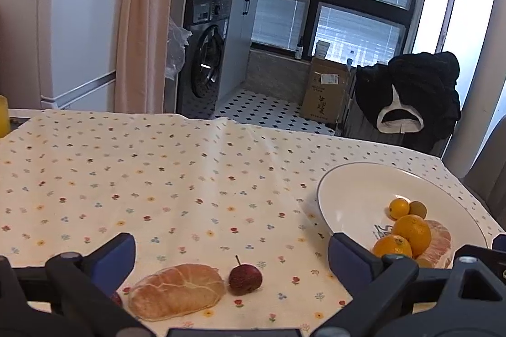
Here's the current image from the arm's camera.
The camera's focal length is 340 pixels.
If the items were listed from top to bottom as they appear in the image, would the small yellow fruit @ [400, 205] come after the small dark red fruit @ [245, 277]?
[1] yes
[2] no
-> [2]
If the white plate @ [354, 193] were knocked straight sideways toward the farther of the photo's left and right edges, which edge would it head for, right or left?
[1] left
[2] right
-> [1]
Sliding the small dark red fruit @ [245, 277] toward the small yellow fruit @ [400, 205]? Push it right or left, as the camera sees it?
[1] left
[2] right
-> [2]
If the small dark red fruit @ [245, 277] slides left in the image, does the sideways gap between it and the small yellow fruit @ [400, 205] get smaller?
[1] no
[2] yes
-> [1]
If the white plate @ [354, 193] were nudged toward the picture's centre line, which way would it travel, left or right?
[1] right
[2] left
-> [2]
